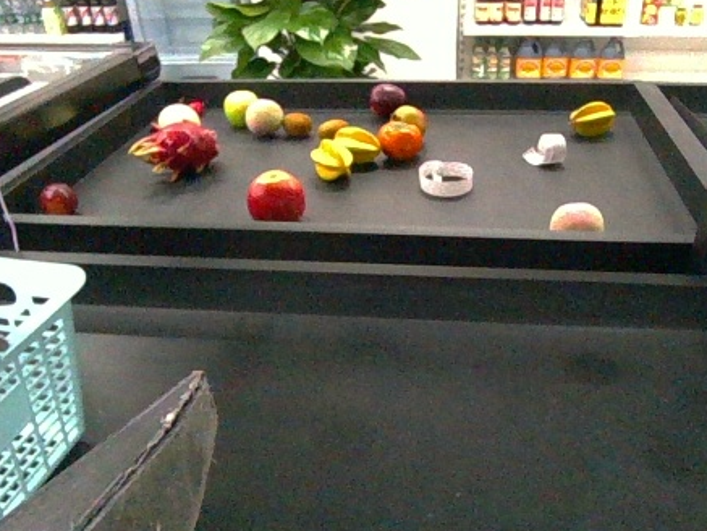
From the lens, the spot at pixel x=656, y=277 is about 0.779m away.
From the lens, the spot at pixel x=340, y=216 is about 1.108m away.
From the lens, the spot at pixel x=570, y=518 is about 0.579m away.
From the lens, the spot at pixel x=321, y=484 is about 0.632m away.
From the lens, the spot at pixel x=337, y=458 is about 0.656m away.
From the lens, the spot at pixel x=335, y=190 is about 1.198m away.
